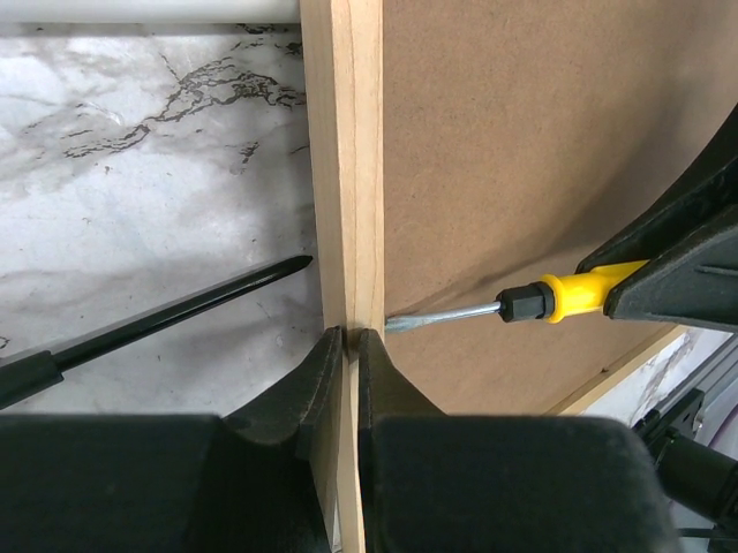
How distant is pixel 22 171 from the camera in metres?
0.110

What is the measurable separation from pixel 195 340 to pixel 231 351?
14 millimetres

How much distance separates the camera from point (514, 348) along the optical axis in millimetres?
235

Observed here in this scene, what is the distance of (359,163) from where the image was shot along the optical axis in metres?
0.129

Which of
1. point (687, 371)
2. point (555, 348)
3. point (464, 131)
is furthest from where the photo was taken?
point (687, 371)

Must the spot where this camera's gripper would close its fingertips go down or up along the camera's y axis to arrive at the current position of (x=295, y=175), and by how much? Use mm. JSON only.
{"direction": "up", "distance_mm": 55}

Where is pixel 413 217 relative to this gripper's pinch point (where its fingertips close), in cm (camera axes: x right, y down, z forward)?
(2.1, -4.2, 1.3)

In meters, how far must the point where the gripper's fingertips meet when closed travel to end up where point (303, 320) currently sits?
0.028

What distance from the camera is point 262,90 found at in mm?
139

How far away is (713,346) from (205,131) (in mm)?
573

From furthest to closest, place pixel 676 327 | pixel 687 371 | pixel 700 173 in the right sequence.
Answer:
pixel 687 371, pixel 676 327, pixel 700 173

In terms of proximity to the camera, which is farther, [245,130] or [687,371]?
[687,371]

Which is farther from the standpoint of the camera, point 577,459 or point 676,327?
point 676,327

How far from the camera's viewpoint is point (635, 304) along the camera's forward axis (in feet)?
0.574

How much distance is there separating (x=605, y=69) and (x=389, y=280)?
0.138 m

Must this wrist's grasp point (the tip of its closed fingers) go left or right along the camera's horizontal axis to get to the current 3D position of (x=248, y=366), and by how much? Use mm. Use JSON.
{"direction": "left", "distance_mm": 38}

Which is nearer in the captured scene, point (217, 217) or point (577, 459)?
point (577, 459)

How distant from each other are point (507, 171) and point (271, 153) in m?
0.095

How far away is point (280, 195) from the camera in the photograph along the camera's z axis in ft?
0.497

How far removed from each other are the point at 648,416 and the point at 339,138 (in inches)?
18.02

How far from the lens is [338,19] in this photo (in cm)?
10.9

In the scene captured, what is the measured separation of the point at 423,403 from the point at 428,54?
0.363ft

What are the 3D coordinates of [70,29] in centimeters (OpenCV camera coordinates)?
(-7.3, -6.1, 10.9)

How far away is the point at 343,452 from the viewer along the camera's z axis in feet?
0.580

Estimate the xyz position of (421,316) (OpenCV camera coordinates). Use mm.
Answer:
(19, 13, 177)

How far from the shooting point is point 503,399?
0.247 meters

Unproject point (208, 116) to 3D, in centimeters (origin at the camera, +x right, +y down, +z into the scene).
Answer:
(-4.8, -4.9, 13.2)
